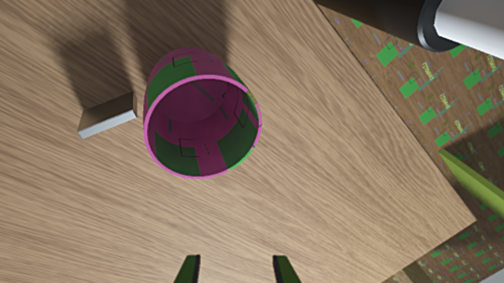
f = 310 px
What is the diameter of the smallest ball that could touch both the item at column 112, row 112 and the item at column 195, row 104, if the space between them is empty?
about 0.7 cm

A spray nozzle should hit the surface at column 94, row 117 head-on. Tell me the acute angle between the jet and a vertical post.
about 90 deg

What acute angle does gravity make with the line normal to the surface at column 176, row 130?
about 82 deg

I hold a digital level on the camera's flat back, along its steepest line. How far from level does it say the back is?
about 38 deg

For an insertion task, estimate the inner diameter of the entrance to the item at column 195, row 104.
about 9.1 cm

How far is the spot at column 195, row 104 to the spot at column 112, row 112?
about 8.6 cm

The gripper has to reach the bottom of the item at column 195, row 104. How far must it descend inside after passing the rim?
about 8.6 cm

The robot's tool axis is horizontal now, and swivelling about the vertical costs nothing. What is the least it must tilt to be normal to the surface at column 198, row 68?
about 1 deg

